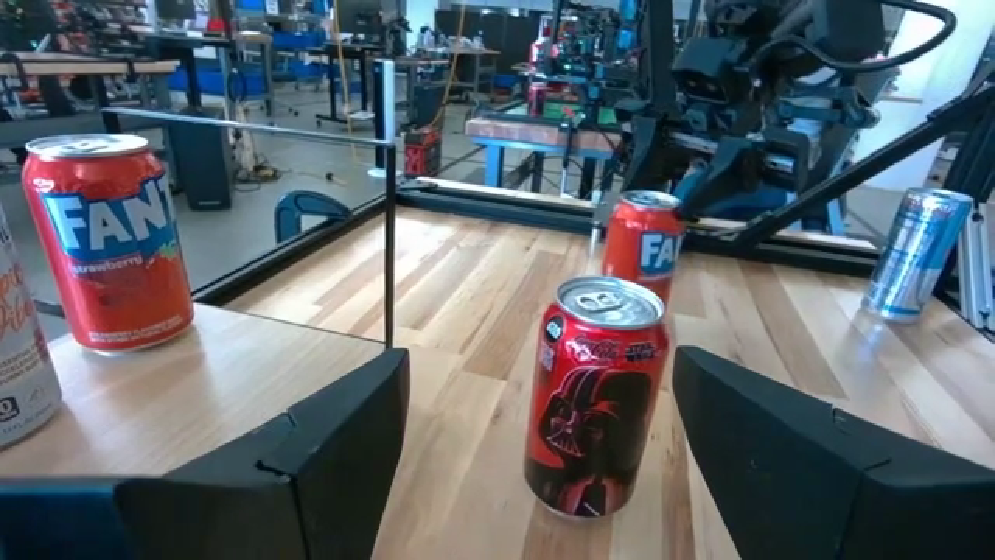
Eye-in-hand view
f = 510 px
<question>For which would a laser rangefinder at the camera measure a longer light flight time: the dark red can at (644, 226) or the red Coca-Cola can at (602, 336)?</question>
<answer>The dark red can.</answer>
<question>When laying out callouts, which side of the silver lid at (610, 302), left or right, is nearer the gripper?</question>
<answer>Left.</answer>
